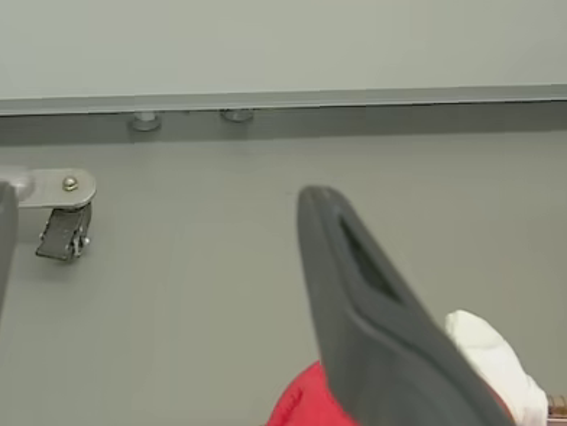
In terms of distance to the camera, between pixel (298, 339) and pixel (155, 141) the larger belongs to pixel (155, 141).
The image puts pixel (125, 122) at a depth of 78.9 centimeters.
In the depth comparison of pixel (240, 299) and pixel (255, 168), the closer one is pixel (240, 299).
The camera is separated from pixel (511, 305) by 68.2 centimeters.
From pixel (255, 168) to pixel (298, 339) it is 21.2 centimeters.
From where the picture was taken, pixel (327, 155) is about 79.1 centimeters away.
